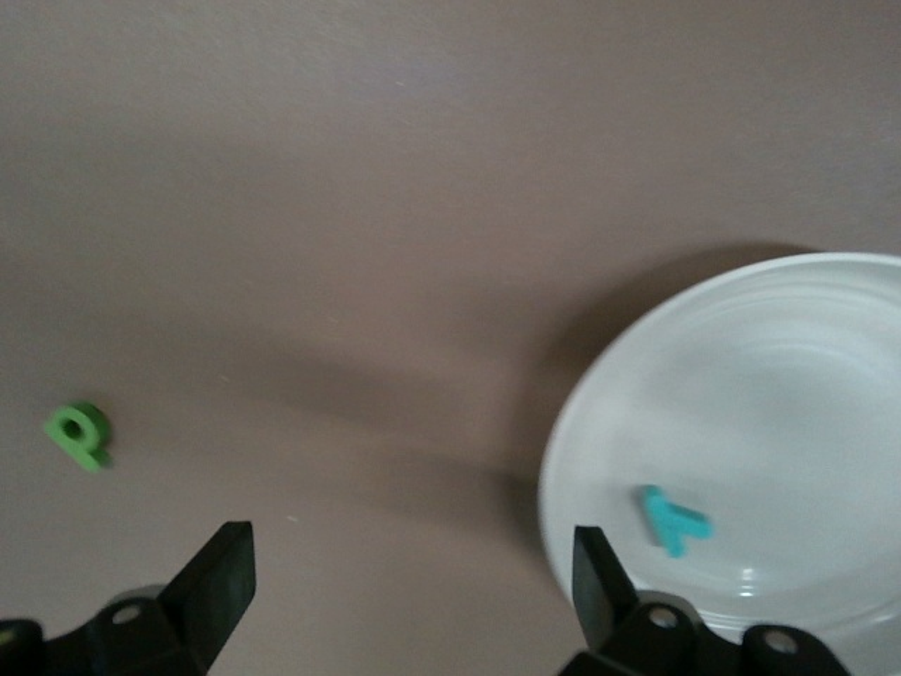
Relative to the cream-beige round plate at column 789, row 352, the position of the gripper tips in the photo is lower.
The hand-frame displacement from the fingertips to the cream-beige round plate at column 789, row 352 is 14.6 cm right, 4.8 cm up and 5.8 cm forward.
